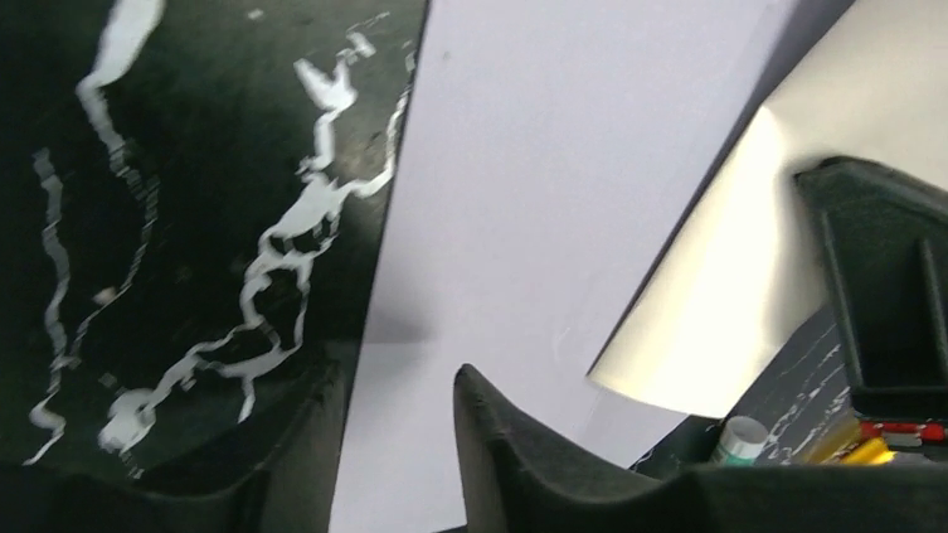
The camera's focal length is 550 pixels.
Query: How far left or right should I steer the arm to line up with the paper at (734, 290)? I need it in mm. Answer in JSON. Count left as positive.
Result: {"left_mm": -118}
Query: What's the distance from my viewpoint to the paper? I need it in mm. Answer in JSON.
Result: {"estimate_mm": 190}
